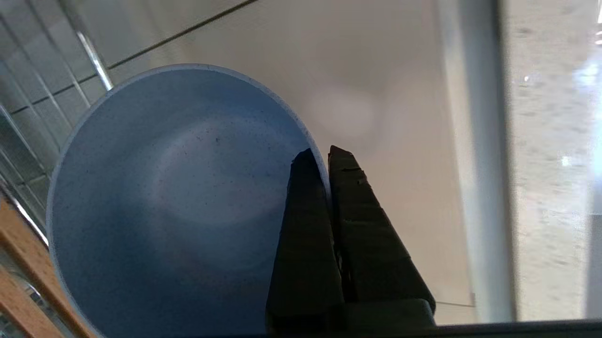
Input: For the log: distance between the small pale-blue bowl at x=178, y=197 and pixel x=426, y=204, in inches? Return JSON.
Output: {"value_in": 7.3}
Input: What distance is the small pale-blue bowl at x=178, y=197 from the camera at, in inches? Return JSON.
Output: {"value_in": 6.5}
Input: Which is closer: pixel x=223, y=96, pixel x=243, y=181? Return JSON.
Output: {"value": "pixel x=223, y=96"}
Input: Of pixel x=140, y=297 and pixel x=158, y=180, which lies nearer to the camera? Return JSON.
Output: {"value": "pixel x=140, y=297"}
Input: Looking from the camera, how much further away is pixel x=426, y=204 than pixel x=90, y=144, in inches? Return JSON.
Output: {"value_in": 4.3}
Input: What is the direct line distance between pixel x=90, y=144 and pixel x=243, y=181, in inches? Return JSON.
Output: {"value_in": 2.8}
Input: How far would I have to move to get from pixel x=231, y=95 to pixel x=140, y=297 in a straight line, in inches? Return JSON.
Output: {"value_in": 4.1}
